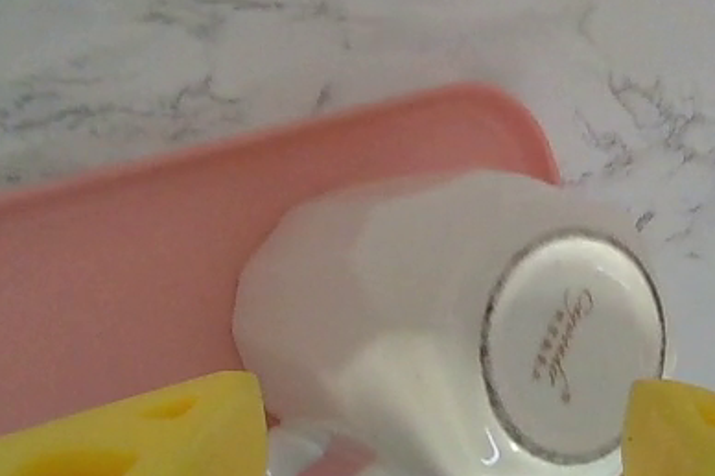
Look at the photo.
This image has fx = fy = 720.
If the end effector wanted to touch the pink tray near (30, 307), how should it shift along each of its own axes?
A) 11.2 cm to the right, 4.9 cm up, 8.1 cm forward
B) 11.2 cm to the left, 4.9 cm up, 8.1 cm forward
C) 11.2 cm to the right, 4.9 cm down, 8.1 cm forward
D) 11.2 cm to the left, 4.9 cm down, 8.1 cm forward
D
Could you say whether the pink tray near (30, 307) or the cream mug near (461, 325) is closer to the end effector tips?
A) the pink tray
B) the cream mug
B
